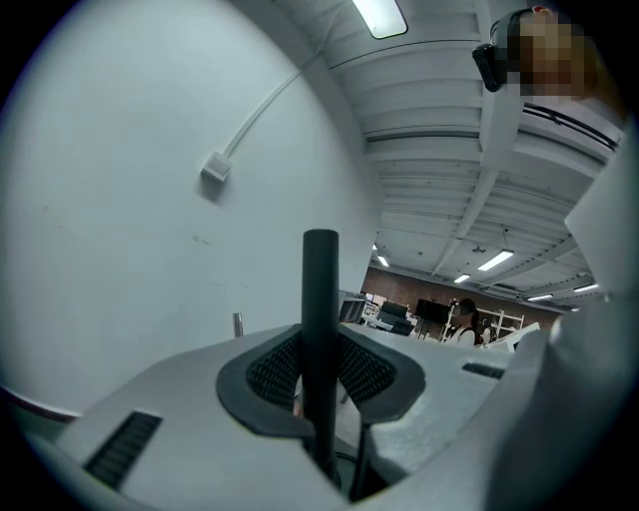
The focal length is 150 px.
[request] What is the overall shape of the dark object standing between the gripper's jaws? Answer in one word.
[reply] cylinder
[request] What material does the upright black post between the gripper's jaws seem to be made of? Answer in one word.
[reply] plastic
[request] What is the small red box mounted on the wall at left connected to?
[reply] The box is white, connected to a cable or conduit
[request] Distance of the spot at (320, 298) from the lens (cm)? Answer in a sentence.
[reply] I'd say 9.5 cm.
